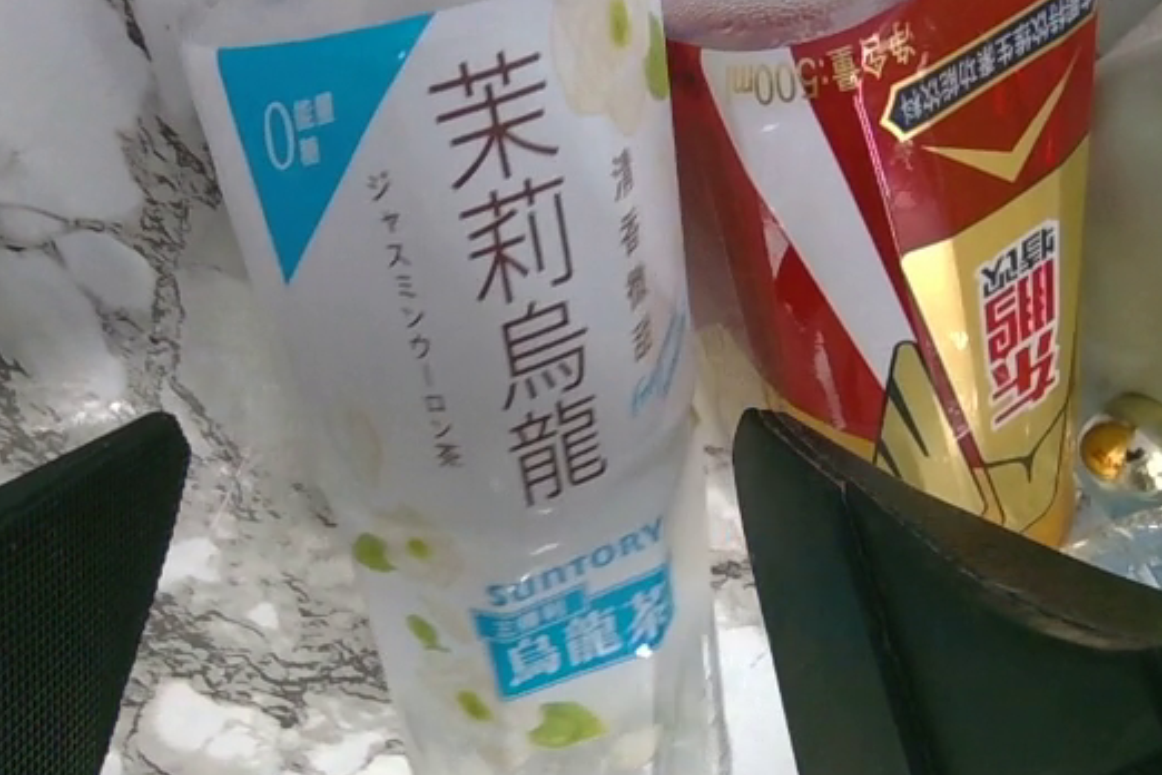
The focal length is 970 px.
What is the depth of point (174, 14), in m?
0.144
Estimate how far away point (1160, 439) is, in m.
0.198
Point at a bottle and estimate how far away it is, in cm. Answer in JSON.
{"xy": [426, 30], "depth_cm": 10.1}
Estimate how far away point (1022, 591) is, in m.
0.078
